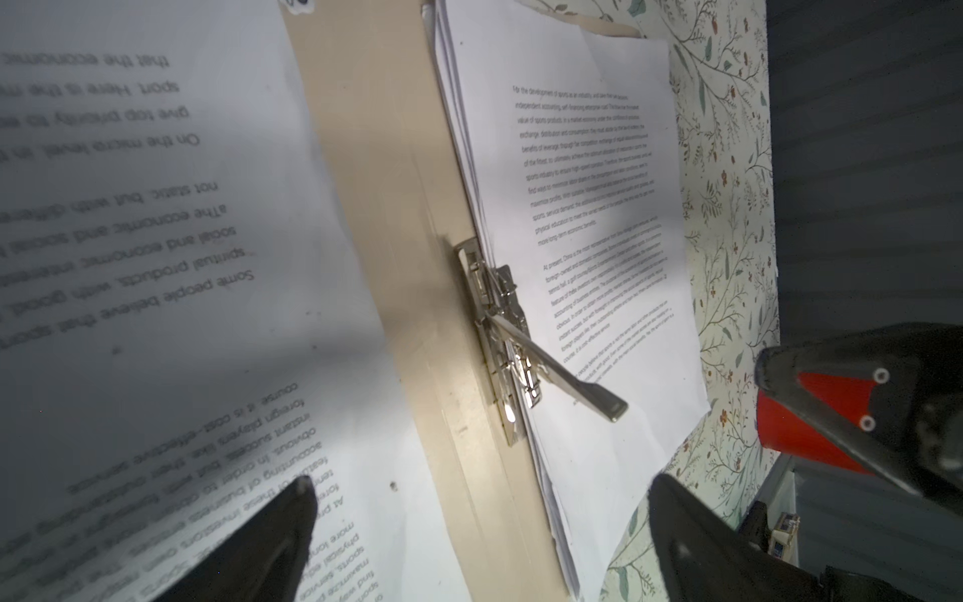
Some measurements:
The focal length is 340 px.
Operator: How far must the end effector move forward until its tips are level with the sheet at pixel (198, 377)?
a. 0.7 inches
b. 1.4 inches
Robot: a
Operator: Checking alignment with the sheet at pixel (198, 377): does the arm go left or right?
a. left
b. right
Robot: a
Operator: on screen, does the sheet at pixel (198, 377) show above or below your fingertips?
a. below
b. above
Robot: b
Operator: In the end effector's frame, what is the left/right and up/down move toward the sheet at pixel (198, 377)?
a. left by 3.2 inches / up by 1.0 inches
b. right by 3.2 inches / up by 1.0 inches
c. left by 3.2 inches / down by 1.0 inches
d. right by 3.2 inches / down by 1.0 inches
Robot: a
